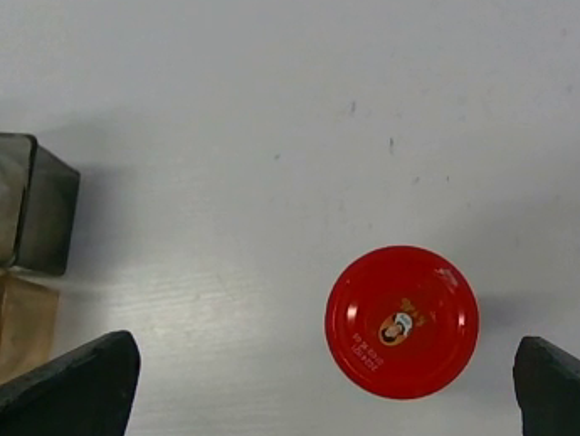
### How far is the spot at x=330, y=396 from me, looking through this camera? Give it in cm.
40.5

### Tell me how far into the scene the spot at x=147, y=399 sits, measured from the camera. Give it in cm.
42.5

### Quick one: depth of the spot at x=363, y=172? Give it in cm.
43.4

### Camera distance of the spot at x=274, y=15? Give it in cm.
47.1

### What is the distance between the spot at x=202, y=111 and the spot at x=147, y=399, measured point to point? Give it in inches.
7.7

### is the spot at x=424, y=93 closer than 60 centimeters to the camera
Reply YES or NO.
YES.

